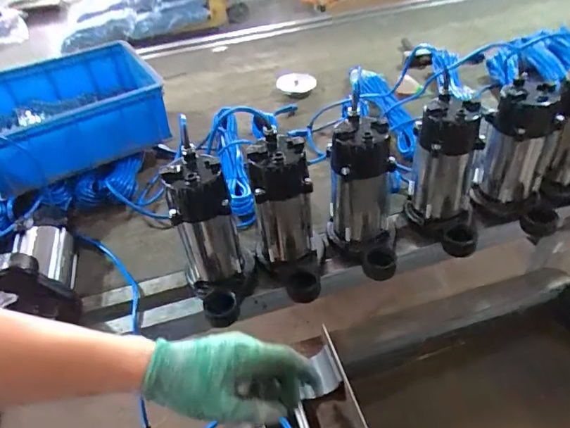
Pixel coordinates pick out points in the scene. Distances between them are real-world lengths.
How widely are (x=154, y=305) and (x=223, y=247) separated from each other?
7.29 inches

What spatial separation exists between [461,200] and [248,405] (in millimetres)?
558

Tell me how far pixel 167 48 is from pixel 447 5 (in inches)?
40.41

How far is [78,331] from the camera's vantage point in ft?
1.362

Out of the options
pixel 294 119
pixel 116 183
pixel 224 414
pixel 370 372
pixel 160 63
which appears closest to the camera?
pixel 224 414

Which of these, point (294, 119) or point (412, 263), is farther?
point (294, 119)

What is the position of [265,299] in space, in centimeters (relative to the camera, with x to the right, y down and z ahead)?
(-3.3, 14.6, 75.2)

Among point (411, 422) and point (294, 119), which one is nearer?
point (411, 422)

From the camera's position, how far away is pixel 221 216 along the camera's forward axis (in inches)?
24.83

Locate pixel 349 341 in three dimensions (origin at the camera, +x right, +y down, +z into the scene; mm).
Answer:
(105, 208, 719)

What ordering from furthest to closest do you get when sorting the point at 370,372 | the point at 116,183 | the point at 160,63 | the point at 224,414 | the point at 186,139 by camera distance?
the point at 160,63 → the point at 116,183 → the point at 370,372 → the point at 186,139 → the point at 224,414

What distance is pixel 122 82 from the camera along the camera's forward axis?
113.1 cm

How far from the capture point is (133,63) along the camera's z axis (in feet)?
3.563

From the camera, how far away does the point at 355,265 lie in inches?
30.21

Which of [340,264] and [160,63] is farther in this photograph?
[160,63]

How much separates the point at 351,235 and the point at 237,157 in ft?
1.180

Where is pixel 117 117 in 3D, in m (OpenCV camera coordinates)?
(-0.387, -0.224, 1.017)

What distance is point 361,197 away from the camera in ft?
2.393

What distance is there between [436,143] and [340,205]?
0.188 meters

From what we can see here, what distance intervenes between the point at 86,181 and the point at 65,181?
2.48 inches

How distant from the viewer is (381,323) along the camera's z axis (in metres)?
0.702

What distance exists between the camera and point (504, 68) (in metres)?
1.230

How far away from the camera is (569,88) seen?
2.504ft
